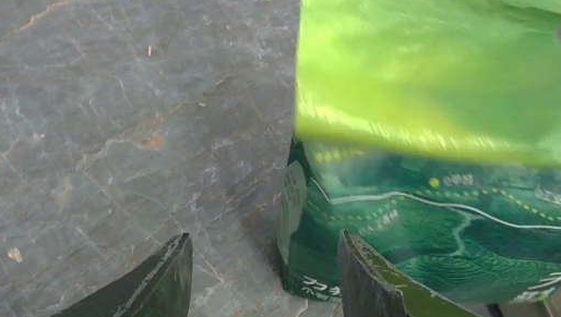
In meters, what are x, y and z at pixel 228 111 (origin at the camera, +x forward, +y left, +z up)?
(0.413, 0.045, 0.040)

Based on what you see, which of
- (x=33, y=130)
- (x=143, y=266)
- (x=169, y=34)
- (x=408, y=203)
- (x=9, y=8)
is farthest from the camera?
(x=169, y=34)

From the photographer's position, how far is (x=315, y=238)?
25.5 cm

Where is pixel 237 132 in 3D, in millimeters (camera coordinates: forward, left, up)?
(406, 37, 22)

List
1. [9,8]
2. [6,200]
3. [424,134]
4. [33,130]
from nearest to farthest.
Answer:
[424,134] < [6,200] < [33,130] < [9,8]

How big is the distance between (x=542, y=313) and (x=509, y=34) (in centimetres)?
28.1

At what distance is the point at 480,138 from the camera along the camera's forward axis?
0.621ft

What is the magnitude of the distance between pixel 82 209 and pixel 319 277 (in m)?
0.167

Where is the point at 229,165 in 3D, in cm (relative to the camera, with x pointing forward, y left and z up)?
(38.8, 4.2, -0.6)

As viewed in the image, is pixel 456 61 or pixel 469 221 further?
pixel 469 221

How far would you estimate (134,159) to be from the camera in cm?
35.3

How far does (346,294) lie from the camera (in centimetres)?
13.6

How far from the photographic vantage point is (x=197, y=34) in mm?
439

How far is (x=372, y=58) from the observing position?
0.638 ft

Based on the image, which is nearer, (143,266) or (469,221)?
(143,266)

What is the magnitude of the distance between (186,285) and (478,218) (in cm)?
16.1

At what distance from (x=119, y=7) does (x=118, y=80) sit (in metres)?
0.077

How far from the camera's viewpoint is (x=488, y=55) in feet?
0.671

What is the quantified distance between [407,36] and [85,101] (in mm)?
255

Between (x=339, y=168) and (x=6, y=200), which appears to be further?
(x=6, y=200)

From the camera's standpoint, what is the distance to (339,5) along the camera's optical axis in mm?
199

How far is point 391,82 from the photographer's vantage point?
7.58 inches

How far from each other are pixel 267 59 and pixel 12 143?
240mm
